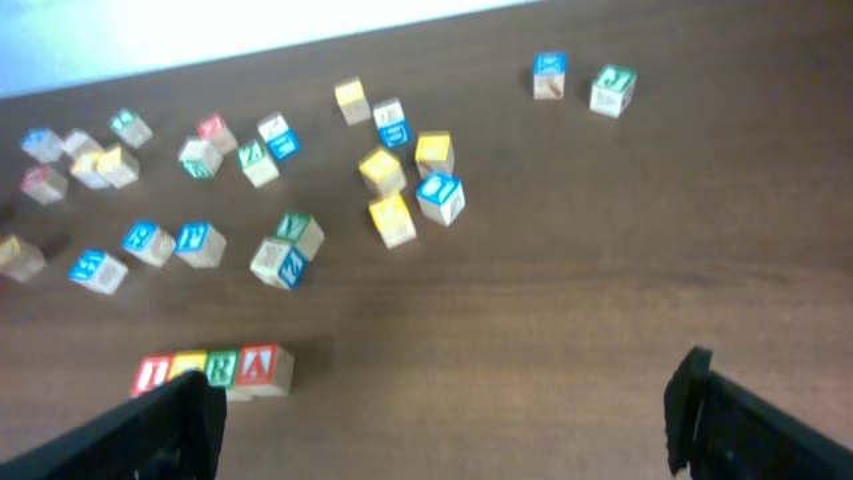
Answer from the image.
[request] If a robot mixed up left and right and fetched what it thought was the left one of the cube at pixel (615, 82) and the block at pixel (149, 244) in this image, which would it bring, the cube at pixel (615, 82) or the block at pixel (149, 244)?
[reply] the cube
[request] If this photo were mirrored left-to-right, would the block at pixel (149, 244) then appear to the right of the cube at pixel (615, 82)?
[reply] yes
